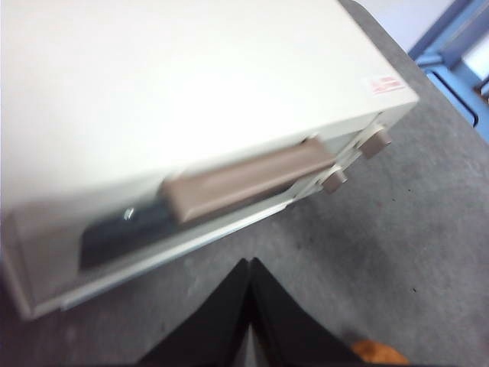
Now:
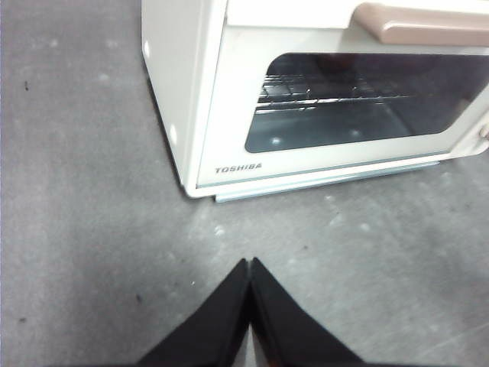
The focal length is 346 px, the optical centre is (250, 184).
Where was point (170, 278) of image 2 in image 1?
out of view
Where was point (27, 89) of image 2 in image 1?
out of view
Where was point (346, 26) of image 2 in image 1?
[157, 192]
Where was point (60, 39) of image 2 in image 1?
out of view
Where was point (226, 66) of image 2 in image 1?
[28, 252]
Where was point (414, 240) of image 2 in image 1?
hidden
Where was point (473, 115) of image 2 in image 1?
[307, 177]
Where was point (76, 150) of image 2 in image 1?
out of view
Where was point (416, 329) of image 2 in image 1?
out of view
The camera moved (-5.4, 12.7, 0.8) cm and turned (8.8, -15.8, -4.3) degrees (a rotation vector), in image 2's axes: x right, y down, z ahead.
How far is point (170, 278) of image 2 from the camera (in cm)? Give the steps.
In image 1: out of view, so can't triangulate
Depth ≈ 26.8 cm
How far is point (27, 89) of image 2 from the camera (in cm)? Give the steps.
In image 1: out of view, so can't triangulate
Depth ≈ 36.0 cm
